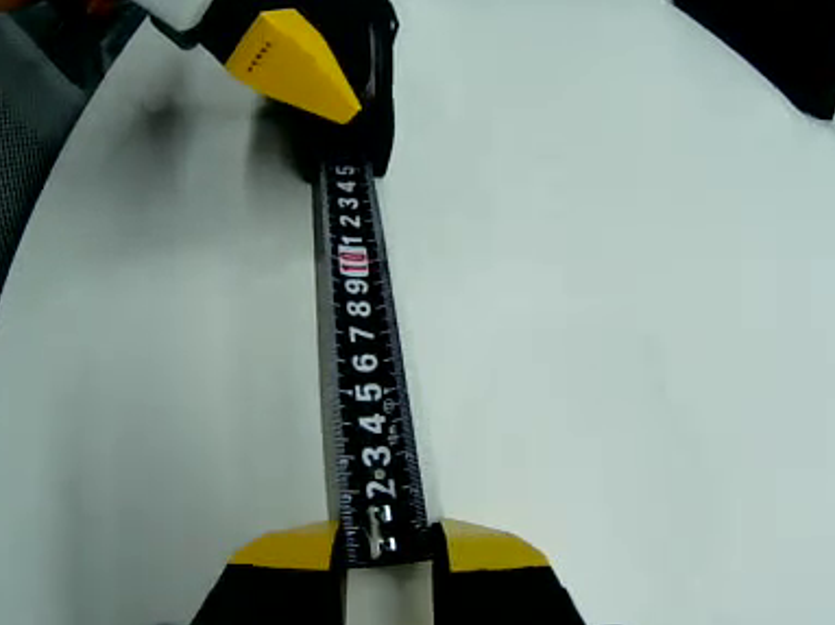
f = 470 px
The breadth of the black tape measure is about 22 mm.
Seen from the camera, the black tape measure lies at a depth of 122 mm.
